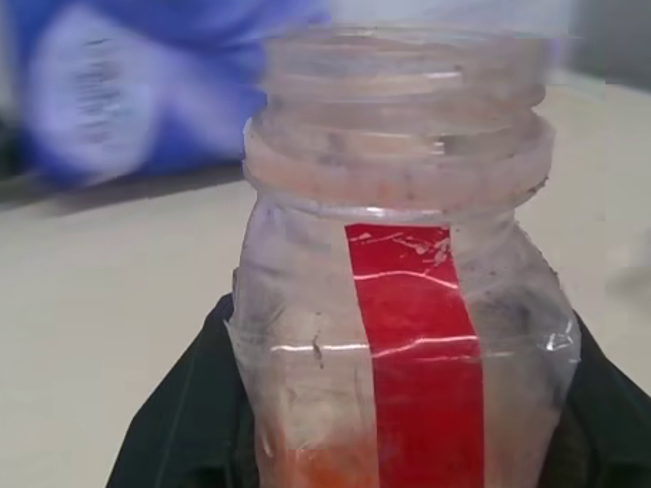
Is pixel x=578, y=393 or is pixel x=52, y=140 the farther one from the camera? pixel x=52, y=140
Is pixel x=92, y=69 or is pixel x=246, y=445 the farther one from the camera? pixel x=92, y=69
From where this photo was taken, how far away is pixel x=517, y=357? around 6.1 centimetres
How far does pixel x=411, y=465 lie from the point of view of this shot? around 6.2 centimetres
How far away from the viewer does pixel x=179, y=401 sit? around 6.7 centimetres
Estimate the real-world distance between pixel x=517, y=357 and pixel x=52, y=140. around 38.0 centimetres
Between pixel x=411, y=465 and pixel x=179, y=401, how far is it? around 2.8 centimetres
